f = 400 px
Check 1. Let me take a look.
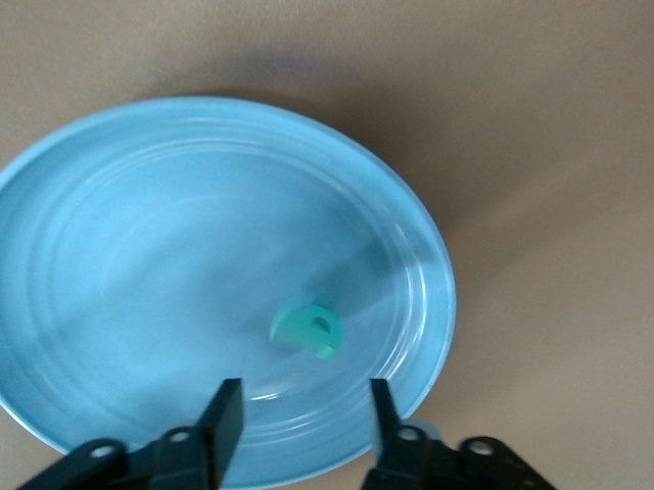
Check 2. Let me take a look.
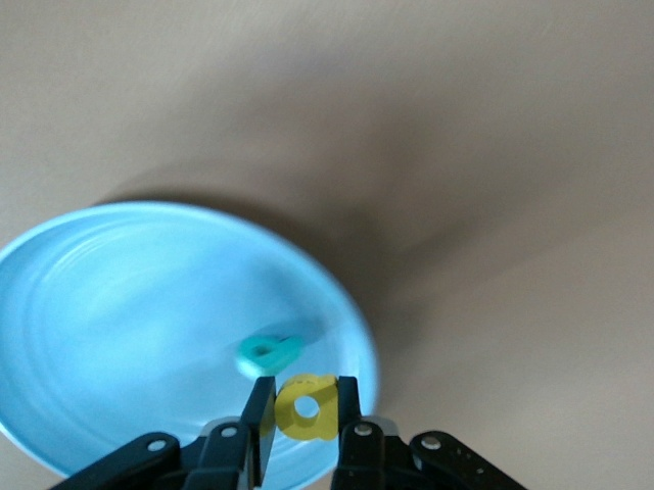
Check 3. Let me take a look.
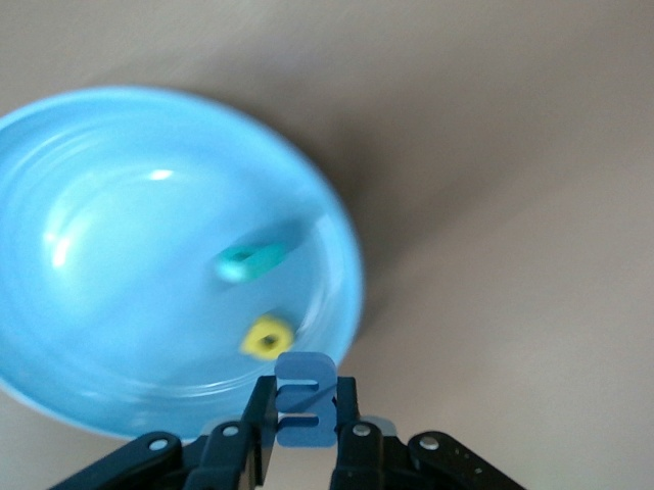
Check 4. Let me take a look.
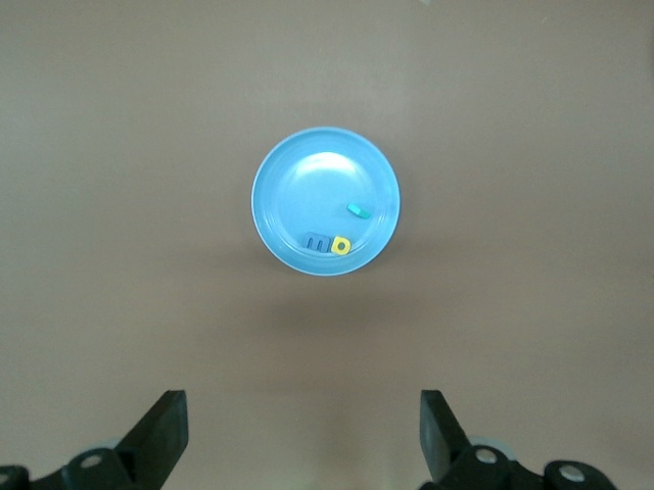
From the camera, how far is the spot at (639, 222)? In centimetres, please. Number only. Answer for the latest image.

55.1

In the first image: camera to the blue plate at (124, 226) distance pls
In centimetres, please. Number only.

15.5

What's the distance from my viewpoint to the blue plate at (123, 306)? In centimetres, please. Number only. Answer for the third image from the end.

19.4

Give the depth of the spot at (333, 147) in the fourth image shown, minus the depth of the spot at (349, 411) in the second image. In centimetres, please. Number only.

39.5

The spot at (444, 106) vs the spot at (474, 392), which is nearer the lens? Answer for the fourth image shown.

spot at (444, 106)

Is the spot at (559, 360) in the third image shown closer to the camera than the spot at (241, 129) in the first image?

No

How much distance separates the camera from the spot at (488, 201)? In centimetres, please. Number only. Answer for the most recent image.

54.6

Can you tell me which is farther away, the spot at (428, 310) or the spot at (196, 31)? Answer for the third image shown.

spot at (428, 310)

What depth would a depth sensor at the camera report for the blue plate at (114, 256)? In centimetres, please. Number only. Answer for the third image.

19.6

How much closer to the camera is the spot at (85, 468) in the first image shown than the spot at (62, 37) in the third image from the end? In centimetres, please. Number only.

5.1

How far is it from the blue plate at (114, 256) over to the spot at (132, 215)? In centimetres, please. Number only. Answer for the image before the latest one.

2.5

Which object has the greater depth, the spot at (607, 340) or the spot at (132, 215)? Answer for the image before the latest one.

spot at (607, 340)

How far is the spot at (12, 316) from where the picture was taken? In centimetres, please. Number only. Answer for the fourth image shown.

59.1

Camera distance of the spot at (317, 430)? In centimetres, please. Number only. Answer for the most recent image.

62.6

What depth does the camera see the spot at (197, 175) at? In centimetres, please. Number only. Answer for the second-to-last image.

18.4

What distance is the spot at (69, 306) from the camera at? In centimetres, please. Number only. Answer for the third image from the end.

19.3

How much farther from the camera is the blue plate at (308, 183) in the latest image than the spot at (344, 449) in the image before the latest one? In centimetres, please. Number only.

43.2

